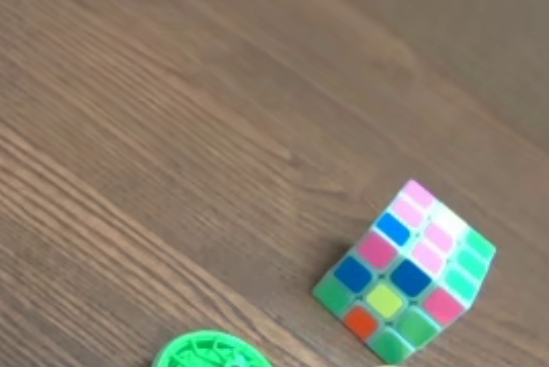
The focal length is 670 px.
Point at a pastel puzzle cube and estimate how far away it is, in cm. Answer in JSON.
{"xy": [400, 288], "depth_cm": 30.0}
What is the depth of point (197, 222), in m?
0.323
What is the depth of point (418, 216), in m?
0.312
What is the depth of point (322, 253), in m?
0.354
